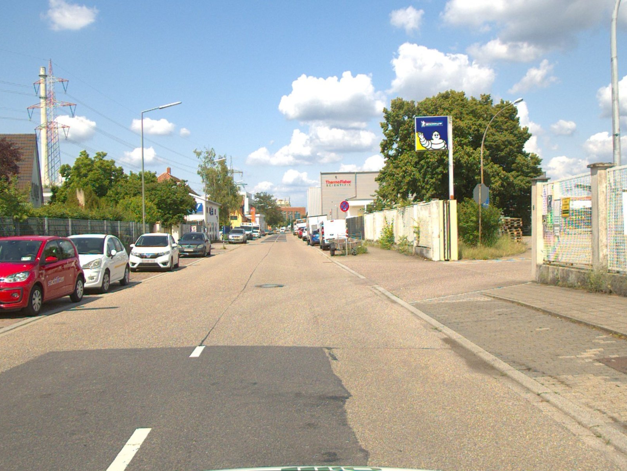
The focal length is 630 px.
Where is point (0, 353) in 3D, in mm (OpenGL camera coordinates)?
(-4300, -1539, -8606)

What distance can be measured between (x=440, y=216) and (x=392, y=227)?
10742mm

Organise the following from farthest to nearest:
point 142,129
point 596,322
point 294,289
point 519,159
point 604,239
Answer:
point 519,159
point 142,129
point 294,289
point 604,239
point 596,322

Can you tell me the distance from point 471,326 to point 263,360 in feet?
12.7

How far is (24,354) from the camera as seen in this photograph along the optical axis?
8399 mm

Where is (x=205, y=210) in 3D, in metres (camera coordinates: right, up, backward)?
(-11.96, 2.67, -69.93)

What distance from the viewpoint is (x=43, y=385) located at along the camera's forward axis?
666 centimetres

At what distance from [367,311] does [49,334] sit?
5653mm

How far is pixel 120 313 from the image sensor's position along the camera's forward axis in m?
12.4

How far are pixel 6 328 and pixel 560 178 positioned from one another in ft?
40.0

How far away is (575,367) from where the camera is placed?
7.10 meters

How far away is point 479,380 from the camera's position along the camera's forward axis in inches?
267

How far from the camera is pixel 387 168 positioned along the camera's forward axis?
186 ft

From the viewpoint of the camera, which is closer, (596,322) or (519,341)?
(519,341)

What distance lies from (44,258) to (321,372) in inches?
316

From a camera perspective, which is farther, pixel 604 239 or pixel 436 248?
pixel 436 248

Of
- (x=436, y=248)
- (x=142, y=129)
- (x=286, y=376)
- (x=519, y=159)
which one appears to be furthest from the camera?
(x=519, y=159)

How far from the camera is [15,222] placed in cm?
2057

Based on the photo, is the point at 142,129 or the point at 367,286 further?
the point at 142,129

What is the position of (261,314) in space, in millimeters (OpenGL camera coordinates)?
(-957, -1375, -11535)

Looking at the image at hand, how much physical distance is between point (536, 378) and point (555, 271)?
900 centimetres

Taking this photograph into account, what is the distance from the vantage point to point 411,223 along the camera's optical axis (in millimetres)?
32650

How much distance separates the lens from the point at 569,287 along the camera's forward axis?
1384 centimetres
